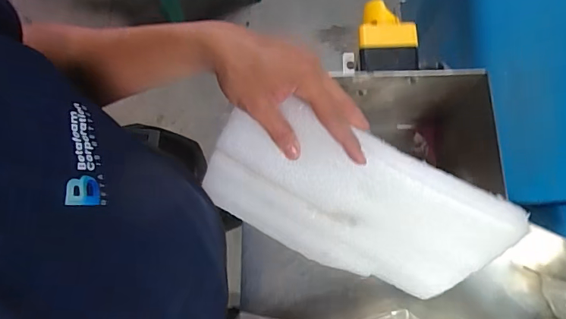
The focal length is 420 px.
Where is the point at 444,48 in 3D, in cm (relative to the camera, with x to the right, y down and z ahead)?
(26.9, -18.4, 70.6)

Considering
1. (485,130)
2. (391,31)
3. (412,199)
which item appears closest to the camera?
(412,199)

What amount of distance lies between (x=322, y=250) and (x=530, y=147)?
1.225 feet

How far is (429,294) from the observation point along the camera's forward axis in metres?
0.50

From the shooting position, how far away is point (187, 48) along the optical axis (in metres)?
0.40

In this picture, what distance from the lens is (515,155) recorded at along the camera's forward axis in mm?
653

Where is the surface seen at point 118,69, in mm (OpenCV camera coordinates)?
(-166, -91, 426)

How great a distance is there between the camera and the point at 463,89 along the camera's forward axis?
0.56 meters

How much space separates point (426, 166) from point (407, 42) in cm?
18.3

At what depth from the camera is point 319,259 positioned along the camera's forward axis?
0.54 m

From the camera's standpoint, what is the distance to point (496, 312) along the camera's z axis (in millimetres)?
648

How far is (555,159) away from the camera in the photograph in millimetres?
623

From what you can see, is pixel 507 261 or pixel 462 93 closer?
pixel 462 93

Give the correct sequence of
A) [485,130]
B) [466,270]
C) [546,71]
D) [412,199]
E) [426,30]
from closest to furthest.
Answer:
[412,199] < [466,270] < [546,71] < [485,130] < [426,30]

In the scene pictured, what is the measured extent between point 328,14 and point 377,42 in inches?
59.83

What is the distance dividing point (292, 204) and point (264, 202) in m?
0.04

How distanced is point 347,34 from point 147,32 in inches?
58.99

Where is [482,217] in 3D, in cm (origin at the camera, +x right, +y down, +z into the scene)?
(19.1, 5.5, 40.4)

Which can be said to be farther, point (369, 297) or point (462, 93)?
point (369, 297)

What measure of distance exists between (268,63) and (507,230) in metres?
0.28

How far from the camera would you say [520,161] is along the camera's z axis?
0.65 metres

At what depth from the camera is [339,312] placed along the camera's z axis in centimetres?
68.6

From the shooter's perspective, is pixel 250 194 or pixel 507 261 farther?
pixel 507 261
